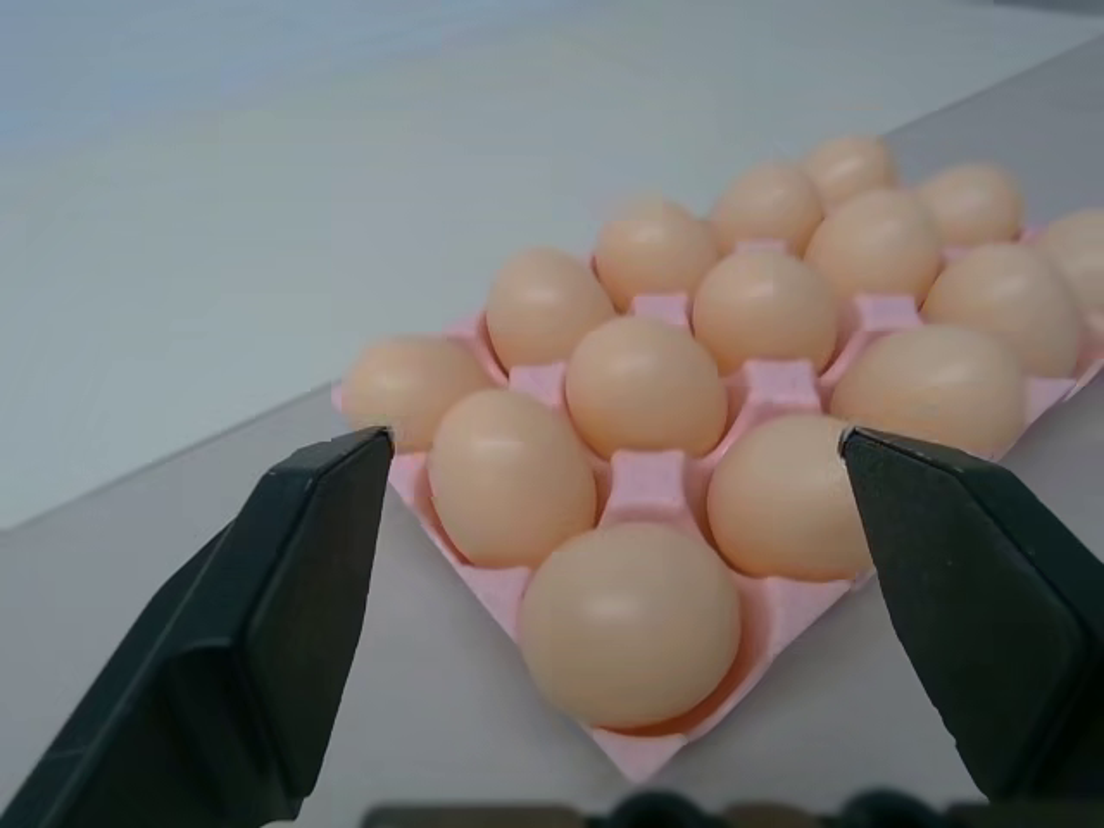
Operator: Determine the 3D coordinates of the corner egg in the camera frame, defined as x right, y down, z forward, and express them in metres.
Robot: (0.014, 0.037, 0.122)
